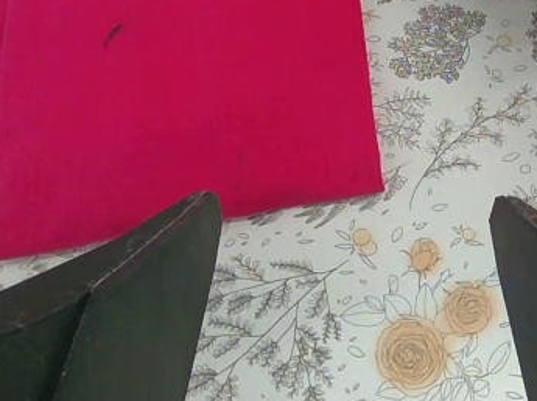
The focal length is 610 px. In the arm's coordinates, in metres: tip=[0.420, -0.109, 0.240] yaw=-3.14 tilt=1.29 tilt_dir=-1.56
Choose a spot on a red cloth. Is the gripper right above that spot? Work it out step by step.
Red cloth: pixel (176, 58)
Going straight down, the gripper lands at: (361, 319)
Gap right in the image ~ -0.120 m
Gap up in the image ~ 0.157 m
Image right, in the arm's axes = (cos(yaw), sin(yaw)) = (cos(-3.14), sin(-3.14)) = (-1.000, -0.002)
Image up, in the arm's axes = (-sin(yaw), cos(yaw)) = (0.002, -1.000)
Move = gap right * image right + gap up * image up = -0.120 * (-1.000, -0.002) + 0.157 * (0.002, -1.000) = (0.120, -0.157) m
New position = tip + move = (0.420, -0.109) + (0.120, -0.157) = (0.540, -0.266) m
Distance to move = sqrt(0.120**2 + (-0.157)**2) = 0.198 m
Lined up (within 0.02 m)? 0.198 >= 0.02, so no
